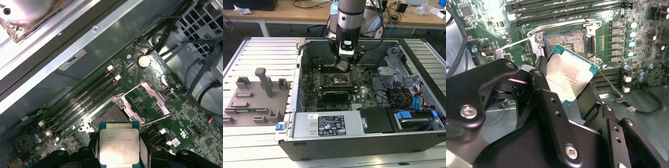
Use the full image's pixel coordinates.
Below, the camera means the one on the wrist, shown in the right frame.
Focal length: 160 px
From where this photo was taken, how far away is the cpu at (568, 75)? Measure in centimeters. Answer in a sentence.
The camera is separated from the cpu at (568, 75) by 14.3 cm.

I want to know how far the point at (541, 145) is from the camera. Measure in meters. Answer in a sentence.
Looking through the camera, the point at (541, 145) is about 0.066 m away.

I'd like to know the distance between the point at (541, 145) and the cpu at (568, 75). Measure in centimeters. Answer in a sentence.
The distance separating the point at (541, 145) and the cpu at (568, 75) is roughly 8.6 cm.

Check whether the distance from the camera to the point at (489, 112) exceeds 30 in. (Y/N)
N

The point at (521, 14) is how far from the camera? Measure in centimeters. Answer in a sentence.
Measured from the camera, the point at (521, 14) is 19.9 cm away.

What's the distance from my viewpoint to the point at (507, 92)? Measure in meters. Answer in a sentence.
The point at (507, 92) has a depth from the camera of 0.103 m.

